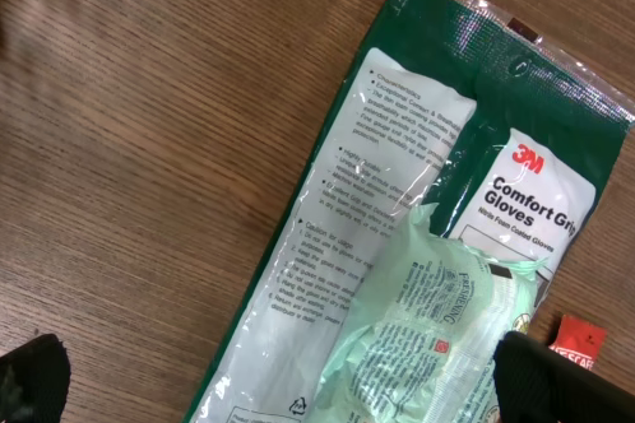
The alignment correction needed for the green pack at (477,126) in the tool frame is 0.083 m right and 0.027 m up.
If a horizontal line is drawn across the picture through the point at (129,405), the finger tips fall above it.
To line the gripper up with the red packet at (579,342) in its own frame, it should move 0.145 m right and 0.074 m down.
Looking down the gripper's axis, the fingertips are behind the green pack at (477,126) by 0.103 m.
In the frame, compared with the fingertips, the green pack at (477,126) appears higher.
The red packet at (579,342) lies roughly 0.181 m from the fingertips.
